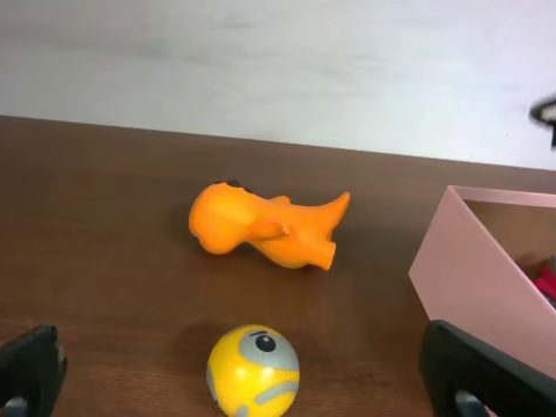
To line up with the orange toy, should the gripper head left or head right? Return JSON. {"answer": "right"}
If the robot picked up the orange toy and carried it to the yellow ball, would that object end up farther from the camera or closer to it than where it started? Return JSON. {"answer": "closer"}
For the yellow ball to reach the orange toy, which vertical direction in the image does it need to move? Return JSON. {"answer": "up"}
